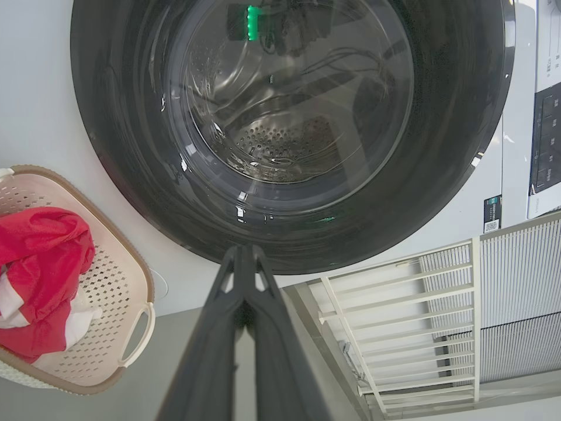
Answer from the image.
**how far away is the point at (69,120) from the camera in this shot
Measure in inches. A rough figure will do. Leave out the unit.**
15

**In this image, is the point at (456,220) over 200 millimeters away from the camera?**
yes

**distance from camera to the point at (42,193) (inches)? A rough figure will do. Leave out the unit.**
16

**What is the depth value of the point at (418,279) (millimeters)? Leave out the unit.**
1862

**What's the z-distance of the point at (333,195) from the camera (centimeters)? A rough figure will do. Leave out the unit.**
44

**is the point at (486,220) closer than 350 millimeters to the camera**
no

